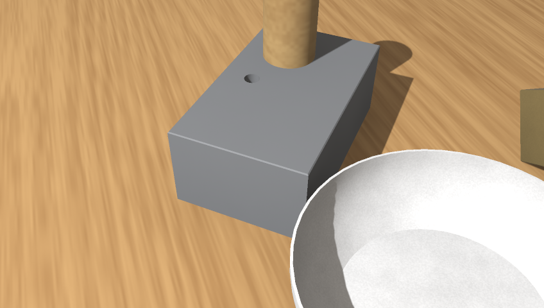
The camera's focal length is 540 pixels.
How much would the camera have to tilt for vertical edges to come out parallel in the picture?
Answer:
42 degrees
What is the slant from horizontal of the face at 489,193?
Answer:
65 degrees
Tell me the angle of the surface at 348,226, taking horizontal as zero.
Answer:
45 degrees
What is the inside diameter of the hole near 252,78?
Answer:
0.8 centimeters
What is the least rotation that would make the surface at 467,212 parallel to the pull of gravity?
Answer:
45 degrees
